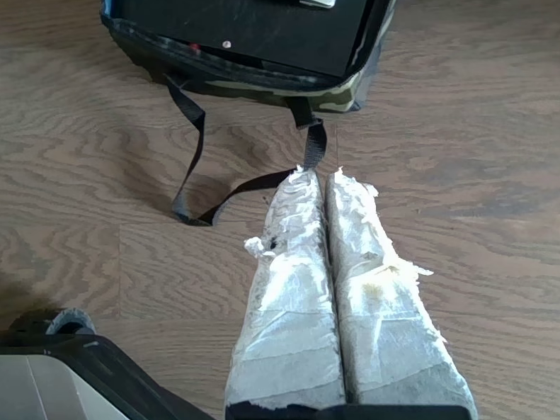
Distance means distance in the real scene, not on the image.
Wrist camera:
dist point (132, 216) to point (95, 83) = 193 mm
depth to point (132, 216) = 615 mm
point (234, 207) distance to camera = 603 mm
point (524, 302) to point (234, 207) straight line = 388 mm
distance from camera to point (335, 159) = 599 mm
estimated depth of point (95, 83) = 633 mm
